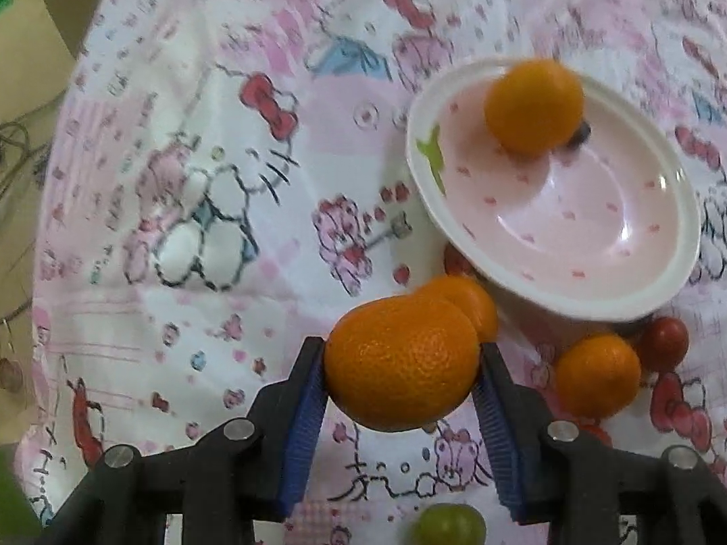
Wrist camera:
**Question:** If the camera panned right, would the pink Hello Kitty cloth at [229, 195]'s distance from the centre of the view grow?
**Answer:** yes

**Question:** Which way, left or right, would the green lime travel in the picture if someone kicked it straight away from the red fruit at [661, 348]?
**Answer:** left

**Question:** Which side of the red fruit at [661, 348] needs a block so the green lime can't slide sideways into it, right or left, from the camera's view?
**Answer:** left

**Question:** Would taping a card over the left half of the image leave the pink Hello Kitty cloth at [229, 195] mostly uncovered?
**Answer:** no

